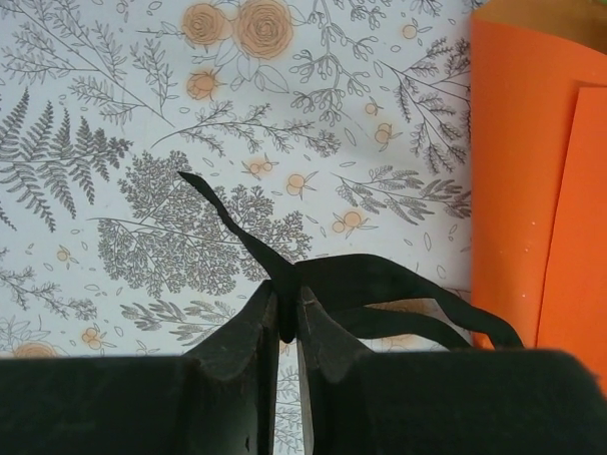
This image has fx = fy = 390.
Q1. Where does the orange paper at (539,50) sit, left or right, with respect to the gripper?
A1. Right.

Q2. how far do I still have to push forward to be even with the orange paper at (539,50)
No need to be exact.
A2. 13 cm.

